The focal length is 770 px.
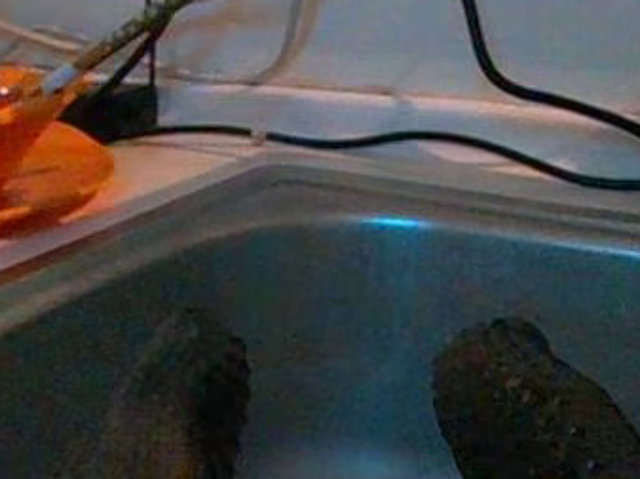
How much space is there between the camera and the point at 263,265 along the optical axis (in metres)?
0.384

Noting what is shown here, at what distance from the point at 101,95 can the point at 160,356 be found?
1.602 feet

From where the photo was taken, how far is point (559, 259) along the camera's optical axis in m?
0.360

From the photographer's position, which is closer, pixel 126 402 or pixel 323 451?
pixel 126 402

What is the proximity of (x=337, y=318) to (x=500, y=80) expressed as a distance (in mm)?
143

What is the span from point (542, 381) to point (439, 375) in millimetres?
24

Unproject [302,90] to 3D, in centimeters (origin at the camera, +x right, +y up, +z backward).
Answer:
(-1.2, 9.7, -50.8)

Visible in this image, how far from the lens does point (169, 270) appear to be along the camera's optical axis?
0.355 metres

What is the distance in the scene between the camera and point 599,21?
404 mm

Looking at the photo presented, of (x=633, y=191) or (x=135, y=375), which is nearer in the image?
(x=135, y=375)

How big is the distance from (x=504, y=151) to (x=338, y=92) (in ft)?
0.388

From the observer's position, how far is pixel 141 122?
549 mm

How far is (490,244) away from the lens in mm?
373

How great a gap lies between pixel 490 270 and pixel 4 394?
227 millimetres

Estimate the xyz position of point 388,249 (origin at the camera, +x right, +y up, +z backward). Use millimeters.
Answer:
(34, -6, -391)

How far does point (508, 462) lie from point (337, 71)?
1.425 ft

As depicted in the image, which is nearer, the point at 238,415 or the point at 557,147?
the point at 238,415

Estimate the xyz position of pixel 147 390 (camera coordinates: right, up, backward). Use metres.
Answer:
(-0.018, -0.015, -0.077)

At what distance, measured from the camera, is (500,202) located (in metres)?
0.394

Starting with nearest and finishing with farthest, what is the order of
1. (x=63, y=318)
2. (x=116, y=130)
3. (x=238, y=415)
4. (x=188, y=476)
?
(x=188, y=476) < (x=238, y=415) < (x=63, y=318) < (x=116, y=130)

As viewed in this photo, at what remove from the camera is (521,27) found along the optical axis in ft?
1.392

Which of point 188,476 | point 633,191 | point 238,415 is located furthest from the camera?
point 633,191

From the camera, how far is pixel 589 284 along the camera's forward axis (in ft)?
1.166
